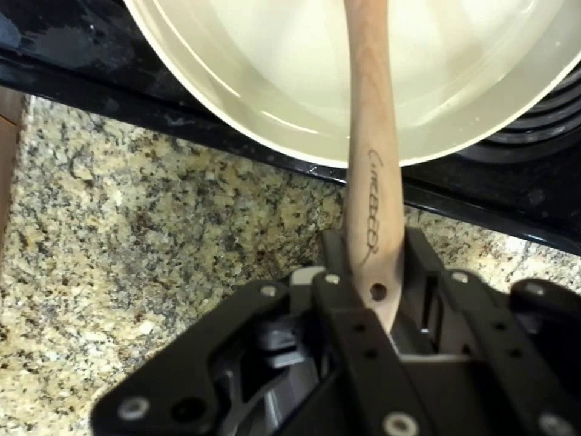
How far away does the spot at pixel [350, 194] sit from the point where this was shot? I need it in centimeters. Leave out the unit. 16.5
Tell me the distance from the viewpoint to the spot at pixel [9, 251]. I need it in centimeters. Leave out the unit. 37.8
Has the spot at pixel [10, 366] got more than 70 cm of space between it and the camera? no
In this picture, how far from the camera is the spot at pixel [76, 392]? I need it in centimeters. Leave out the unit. 45.8
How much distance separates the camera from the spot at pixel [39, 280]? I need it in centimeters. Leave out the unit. 39.4
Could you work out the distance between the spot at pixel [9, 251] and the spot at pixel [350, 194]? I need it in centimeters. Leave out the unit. 33.9
